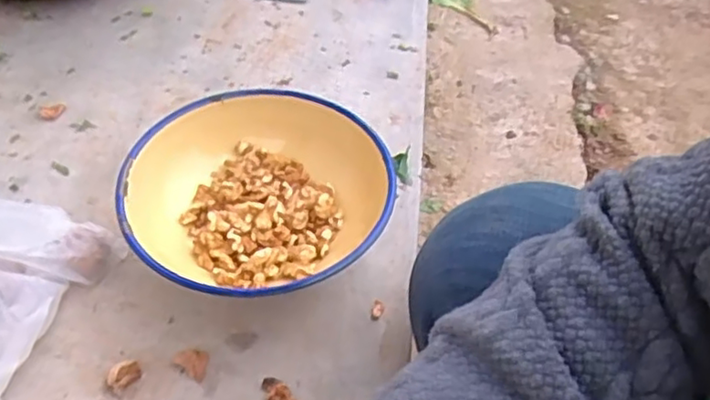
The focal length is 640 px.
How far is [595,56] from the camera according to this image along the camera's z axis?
4.292ft

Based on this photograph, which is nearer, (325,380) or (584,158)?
(325,380)

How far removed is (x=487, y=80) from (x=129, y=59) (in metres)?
0.693

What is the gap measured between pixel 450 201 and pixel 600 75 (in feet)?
1.740

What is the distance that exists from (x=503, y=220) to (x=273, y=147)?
23.2 cm

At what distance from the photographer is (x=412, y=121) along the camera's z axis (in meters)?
0.635

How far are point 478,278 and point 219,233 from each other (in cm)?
20.4

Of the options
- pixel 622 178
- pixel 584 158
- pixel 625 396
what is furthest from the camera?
pixel 584 158

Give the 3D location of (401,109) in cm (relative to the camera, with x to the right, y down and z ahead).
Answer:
(4.6, -9.2, 64.7)

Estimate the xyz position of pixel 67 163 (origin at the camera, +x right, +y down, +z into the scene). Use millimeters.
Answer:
(-256, -33, 570)

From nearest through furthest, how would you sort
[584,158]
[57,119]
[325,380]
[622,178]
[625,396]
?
[625,396]
[622,178]
[325,380]
[57,119]
[584,158]

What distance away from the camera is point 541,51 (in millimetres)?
1240

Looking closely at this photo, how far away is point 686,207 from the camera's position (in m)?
0.252

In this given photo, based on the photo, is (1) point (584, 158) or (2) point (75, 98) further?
(1) point (584, 158)

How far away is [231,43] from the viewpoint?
70.5 centimetres

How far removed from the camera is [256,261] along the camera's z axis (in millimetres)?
454

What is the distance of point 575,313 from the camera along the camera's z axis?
0.270m

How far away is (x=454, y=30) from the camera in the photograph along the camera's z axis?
127.0 centimetres

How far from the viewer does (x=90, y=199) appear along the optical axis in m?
0.540

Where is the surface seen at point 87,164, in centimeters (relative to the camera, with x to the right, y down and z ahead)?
(-23.7, -3.1, 56.8)

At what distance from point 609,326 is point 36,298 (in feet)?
1.141

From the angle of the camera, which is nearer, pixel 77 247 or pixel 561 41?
pixel 77 247

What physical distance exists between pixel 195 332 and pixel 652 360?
0.311 metres
